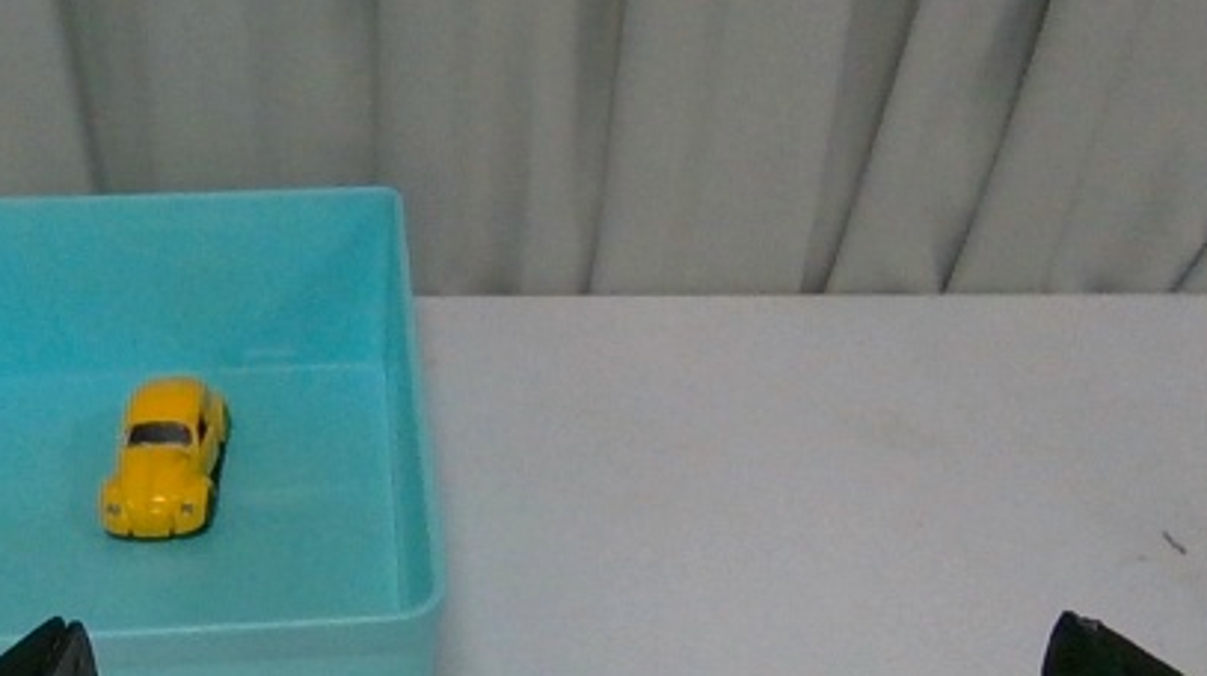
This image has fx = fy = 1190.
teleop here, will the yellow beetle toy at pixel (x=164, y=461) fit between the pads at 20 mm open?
No
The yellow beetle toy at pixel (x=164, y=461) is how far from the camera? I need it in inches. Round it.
20 in.
